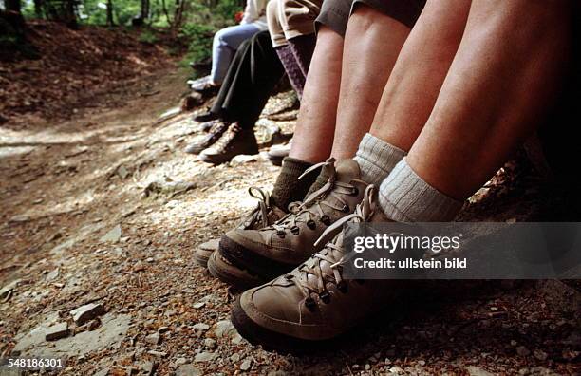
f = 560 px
- Range to the ribbed sock cuff at 414,197?
A) 1343 mm
B) 4561 mm
C) 2475 mm
D) 729 mm
- D
- What's the camera's distance to the small rock at 86,312?
A) 963 mm
B) 490 mm
- A
- I'm trying to tell which is farther from the camera, the hiking boot at 313,296 or the dark green sock at 291,182.
A) the dark green sock
B) the hiking boot
- A
- For this image, determine the depth of the spot at 383,5.
A) 1533 mm
B) 475 mm
C) 854 mm
- C
- Which is the more distant of the large rock at 75,343 and the spot at 567,1?
A) the large rock at 75,343
B) the spot at 567,1
- A
- Depth to the spot at 316,284, please.
A) 193 mm
B) 380 mm
C) 750 mm
- C
- Please determine how far apart the dark green sock at 291,182 and the large rock at 75,343 are.
A) 442 mm
B) 867 mm
- A
